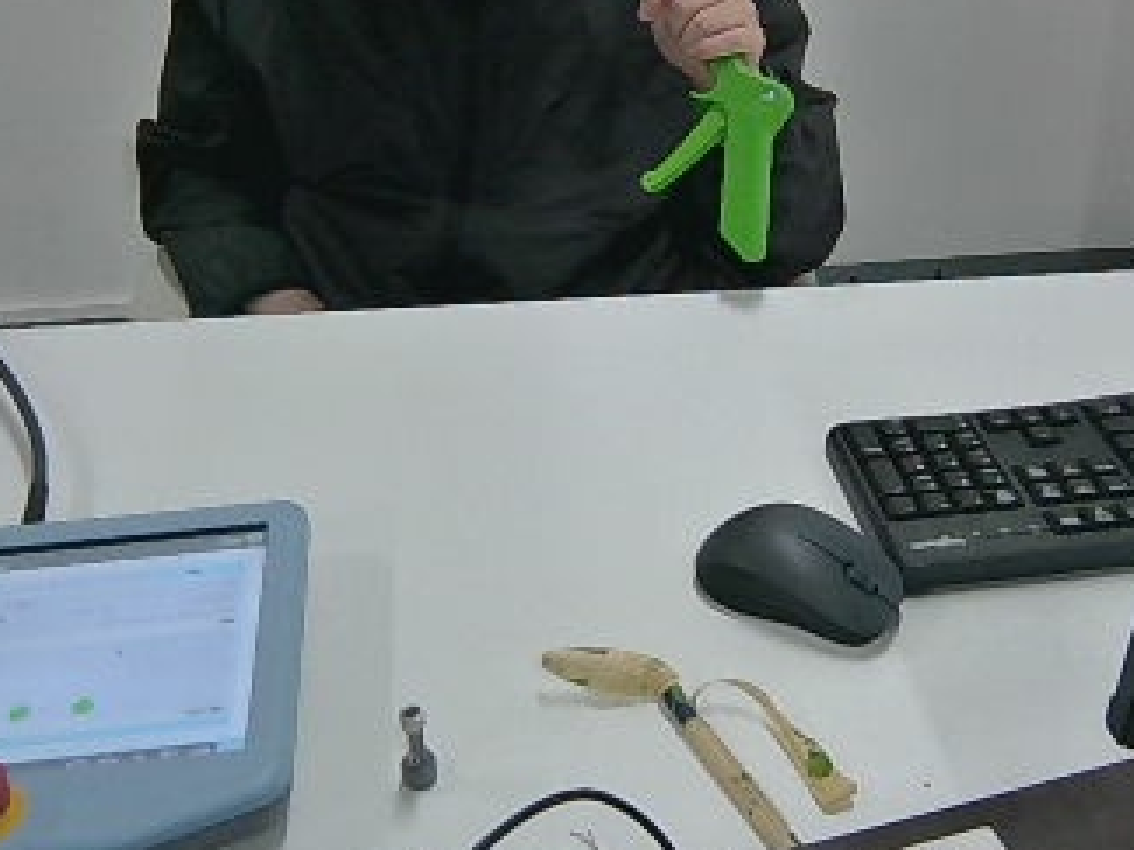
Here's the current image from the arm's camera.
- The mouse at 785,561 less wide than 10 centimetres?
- Yes
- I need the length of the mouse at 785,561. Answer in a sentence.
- It measures roughly 10.1 centimetres.
